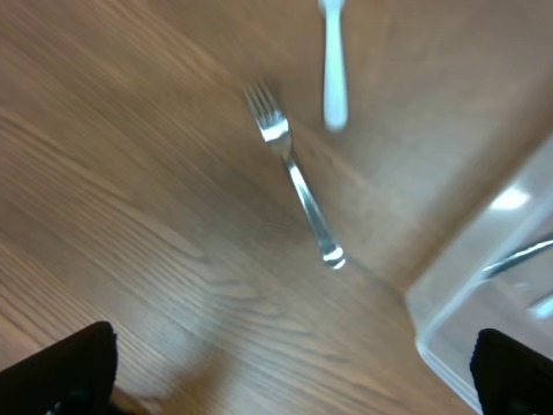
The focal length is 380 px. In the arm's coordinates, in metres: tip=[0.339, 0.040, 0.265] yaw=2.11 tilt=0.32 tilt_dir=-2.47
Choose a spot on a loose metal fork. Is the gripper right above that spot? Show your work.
Loose metal fork: at (301, 189)
Spot straight below the gripper: (308, 204)
Error right in the picture ≈ -0.007 m
Error up in the picture ≈ 0.015 m
Picture right, in the arm's axes = (cos(yaw), sin(yaw)) = (cos(2.11), sin(2.11)) = (-0.513, 0.858)
Picture up, in the arm's axes = (-sin(yaw), cos(yaw)) = (-0.858, -0.513)
Move = error right × picture right + error up × picture up = -0.007 × (-0.513, 0.858) + 0.015 × (-0.858, -0.513) = (-0.009, -0.014) m
Goal = tip + move = (0.339, 0.040) + (-0.009, -0.014) = (0.330, 0.026) m
Length of the move = √((-0.009)² + (-0.014)²) = 0.017 m
Lined up (within 0.02 m)? 0.017 < 0.02, so yes
